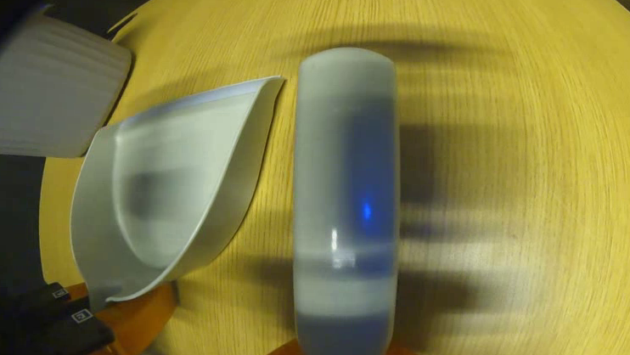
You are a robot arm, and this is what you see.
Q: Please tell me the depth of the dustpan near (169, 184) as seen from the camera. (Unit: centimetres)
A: around 18.8 centimetres
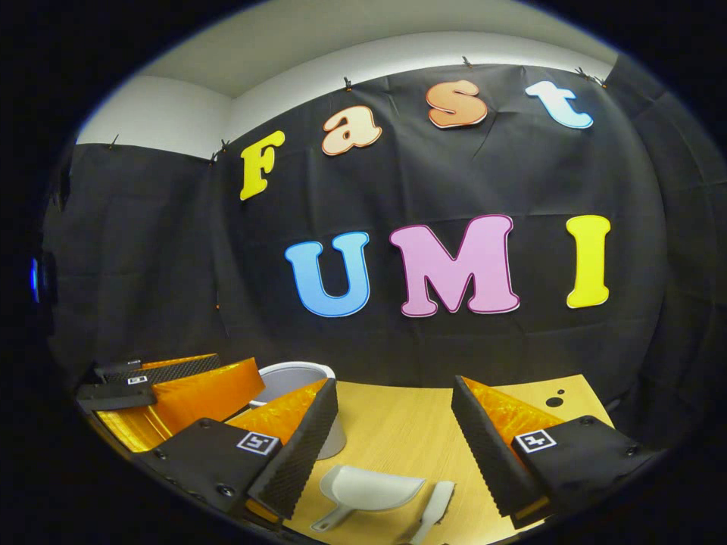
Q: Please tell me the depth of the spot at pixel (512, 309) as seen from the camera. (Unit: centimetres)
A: around 53.6 centimetres
